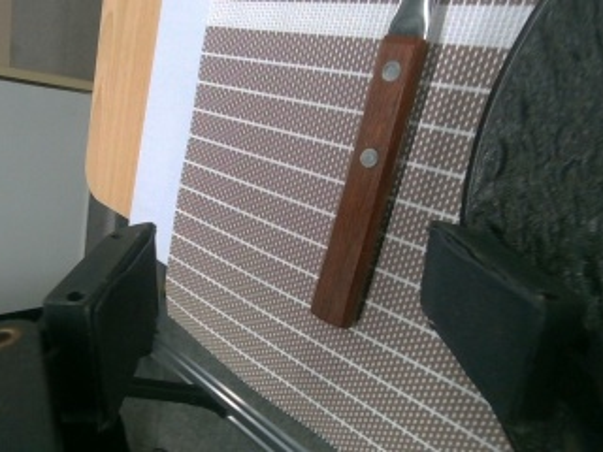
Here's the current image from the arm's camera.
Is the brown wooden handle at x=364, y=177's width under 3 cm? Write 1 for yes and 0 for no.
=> 1
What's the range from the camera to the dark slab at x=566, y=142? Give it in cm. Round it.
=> About 9 cm from the camera.
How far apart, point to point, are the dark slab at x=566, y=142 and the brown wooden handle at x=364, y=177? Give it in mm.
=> Close to 54 mm.
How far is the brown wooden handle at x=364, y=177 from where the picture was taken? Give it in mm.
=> It's roughly 134 mm from the lens.
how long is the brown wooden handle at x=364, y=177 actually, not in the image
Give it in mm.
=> Looks like 96 mm.
